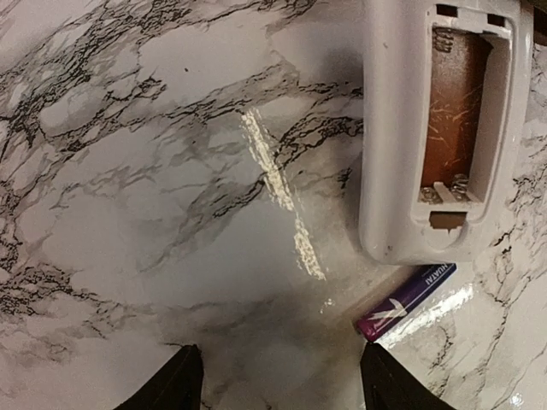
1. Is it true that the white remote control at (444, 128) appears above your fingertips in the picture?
yes
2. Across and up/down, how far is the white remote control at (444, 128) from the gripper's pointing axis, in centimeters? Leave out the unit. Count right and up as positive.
(+4.5, +7.9)
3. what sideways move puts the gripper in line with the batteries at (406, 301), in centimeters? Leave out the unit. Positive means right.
+4.6
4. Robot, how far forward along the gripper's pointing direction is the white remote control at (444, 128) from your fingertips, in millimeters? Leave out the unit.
9
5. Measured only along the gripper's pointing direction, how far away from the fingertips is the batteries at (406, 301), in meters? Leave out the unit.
0.011
